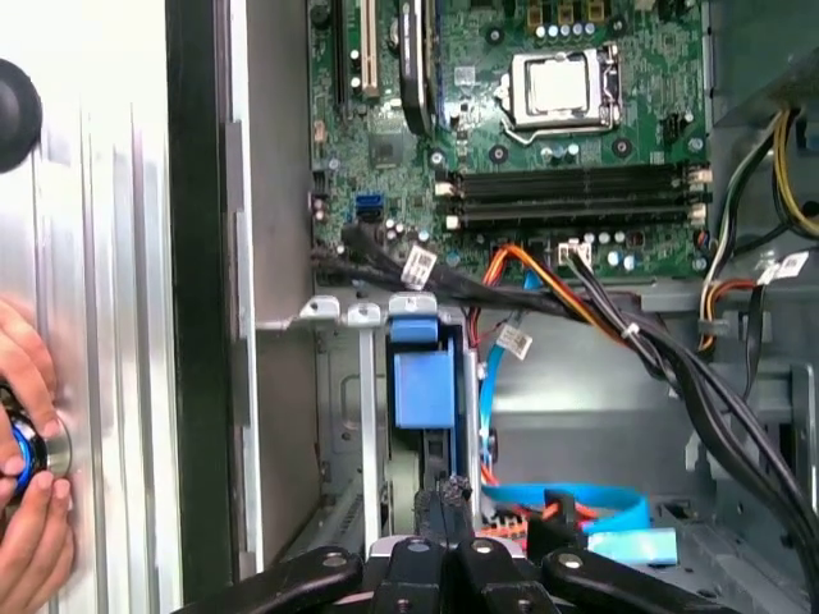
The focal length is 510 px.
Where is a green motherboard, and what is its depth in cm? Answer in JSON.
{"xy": [367, 152], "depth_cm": 32.4}
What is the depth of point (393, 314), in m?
0.181
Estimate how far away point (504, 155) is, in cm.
31.4
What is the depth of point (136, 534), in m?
0.364
